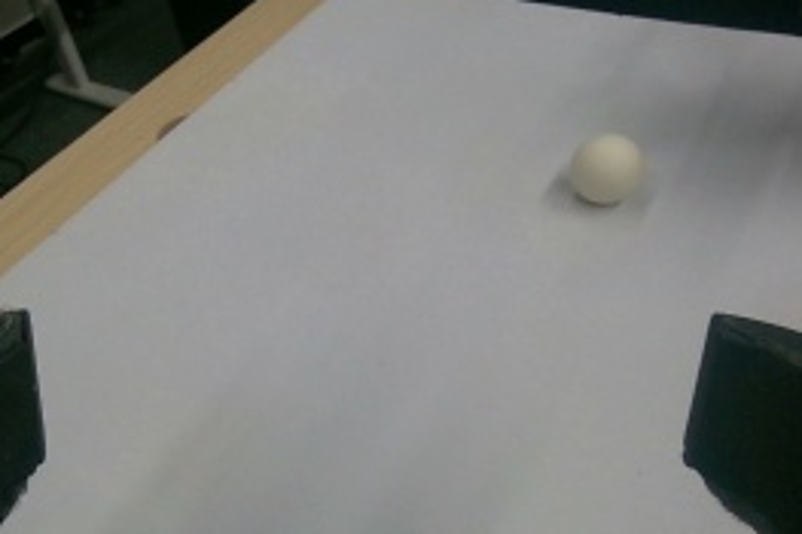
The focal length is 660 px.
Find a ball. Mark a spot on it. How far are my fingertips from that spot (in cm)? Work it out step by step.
Where the fingertips would meet: pixel (361, 334), depth ≈ 11.4 cm
Ball: pixel (608, 166), depth ≈ 37.0 cm
Forward = object depth - fingertip depth = 37.0 - 11.4 = 25.6 cm
Right of the fingertips ≈ 16.0 cm
Down from the fingertips ≈ -7.7 cm
Total distance = sqrt(forward^2 + right^2 + down^2) = sqrt(25.6^2 + 16.0^2 + (-7.7)^2) = 31.2 cm
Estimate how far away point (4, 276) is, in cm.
42.6
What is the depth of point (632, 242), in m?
0.375
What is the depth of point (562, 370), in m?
0.326
